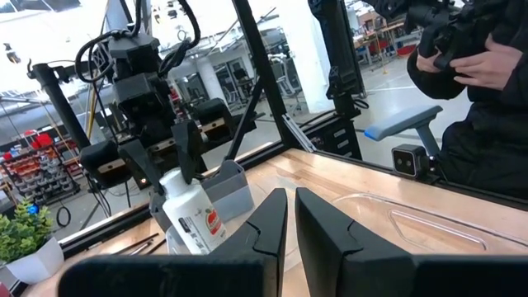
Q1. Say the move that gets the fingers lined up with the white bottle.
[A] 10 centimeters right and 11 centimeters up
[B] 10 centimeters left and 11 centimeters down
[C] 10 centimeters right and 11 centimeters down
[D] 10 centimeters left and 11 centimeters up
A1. [B]

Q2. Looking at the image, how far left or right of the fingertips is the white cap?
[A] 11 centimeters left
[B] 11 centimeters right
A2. [A]

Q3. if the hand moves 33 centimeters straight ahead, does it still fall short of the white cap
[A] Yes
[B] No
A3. [B]

